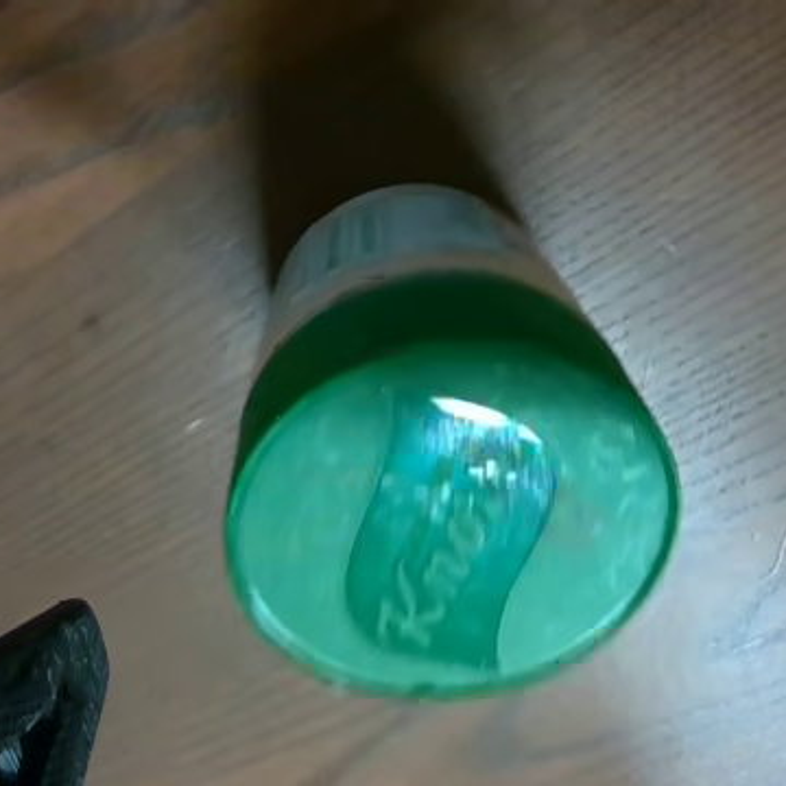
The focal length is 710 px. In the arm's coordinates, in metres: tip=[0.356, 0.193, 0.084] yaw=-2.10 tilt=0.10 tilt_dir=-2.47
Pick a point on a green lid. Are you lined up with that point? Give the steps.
Green lid: at (453, 503)
Going straight down, the gripper lands at: (440, 594)
Offset right in the picture ≈ 0.002 m
Offset up in the picture ≈ 0.015 m
Picture right, in the arm's axes = (cos(yaw), sin(yaw)) = (cos(-2.10), sin(-2.10)) = (-0.505, -0.863)
Picture up, in the arm's axes = (-sin(yaw), cos(yaw)) = (0.863, -0.505)
Move = offset right × picture right + offset up × picture up = 0.002 × (-0.505, -0.863) + 0.015 × (0.863, -0.505) = (0.012, -0.009) m
Target = tip + move = (0.356, 0.193) + (0.012, -0.009) = (0.368, 0.184) m
Distance to move = √(0.012² + (-0.009)²) = 0.015 m
Lined up (within 0.02 m)? 0.015 < 0.02, so yes
